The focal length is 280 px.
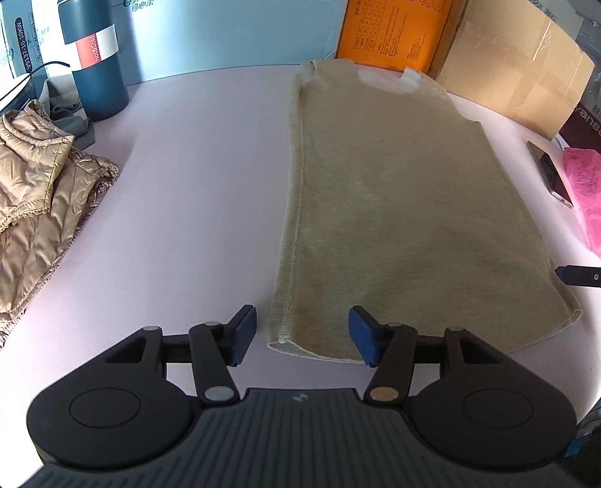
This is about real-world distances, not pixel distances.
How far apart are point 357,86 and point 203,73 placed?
8.88 inches

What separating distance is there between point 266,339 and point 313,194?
0.393 feet

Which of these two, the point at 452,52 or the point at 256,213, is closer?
the point at 256,213

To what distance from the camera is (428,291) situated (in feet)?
0.598

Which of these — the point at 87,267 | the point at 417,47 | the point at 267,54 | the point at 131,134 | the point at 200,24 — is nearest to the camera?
the point at 87,267

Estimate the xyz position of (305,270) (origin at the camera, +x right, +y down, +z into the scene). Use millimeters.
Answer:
(3, 16, 182)

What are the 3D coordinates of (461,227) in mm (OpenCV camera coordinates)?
(144, -16, 222)

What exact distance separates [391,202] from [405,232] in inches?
1.24

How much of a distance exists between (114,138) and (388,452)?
1.101 feet

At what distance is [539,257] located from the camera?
0.706 feet

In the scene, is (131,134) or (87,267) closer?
(87,267)

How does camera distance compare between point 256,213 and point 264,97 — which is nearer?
point 256,213

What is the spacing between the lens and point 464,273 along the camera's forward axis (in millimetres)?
193

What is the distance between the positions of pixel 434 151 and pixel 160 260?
0.300 m

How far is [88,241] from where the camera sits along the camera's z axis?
17.0cm

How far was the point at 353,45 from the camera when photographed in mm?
393

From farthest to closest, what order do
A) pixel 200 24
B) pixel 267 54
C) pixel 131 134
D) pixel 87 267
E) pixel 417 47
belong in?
pixel 417 47 > pixel 267 54 > pixel 200 24 > pixel 131 134 > pixel 87 267

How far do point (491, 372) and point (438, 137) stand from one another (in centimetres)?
32.9

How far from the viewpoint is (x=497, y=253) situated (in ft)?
0.686

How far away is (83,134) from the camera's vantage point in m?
0.237

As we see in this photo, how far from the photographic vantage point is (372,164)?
0.832 feet

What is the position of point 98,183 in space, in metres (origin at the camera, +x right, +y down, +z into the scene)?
(-0.174, -0.054, 0.192)

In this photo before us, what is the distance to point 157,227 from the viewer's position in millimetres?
187
